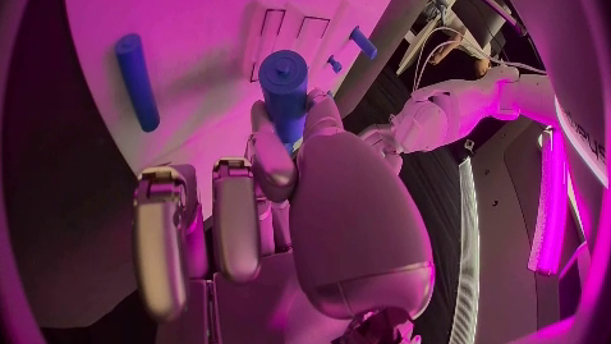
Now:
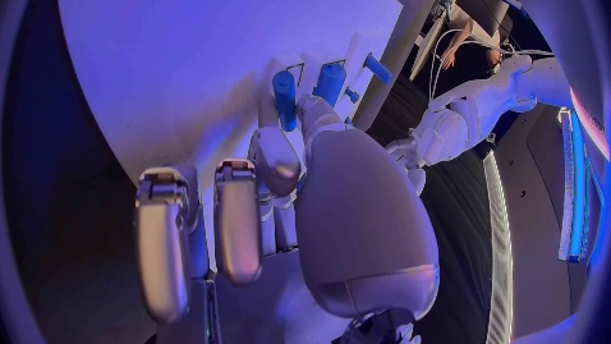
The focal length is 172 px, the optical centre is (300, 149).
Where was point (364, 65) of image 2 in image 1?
[351, 38]
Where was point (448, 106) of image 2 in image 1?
[430, 99]
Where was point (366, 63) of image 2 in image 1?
[352, 35]
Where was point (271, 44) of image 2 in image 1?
out of view
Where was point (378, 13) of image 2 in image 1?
out of view
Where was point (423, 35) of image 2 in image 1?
[414, 32]
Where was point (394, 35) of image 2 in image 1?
[384, 18]
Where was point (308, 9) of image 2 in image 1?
out of view
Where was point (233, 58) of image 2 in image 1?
out of view
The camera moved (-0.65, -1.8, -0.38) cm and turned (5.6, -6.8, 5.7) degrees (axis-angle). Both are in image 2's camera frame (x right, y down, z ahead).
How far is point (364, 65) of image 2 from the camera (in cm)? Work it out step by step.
Same point in image 1: (351, 38)
Lens distortion: too large to triangulate
Depth ≈ 23.5 cm
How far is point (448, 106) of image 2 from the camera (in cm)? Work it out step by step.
Same point in image 1: (430, 99)
Lens distortion: too large to triangulate
Depth ≈ 29.8 cm
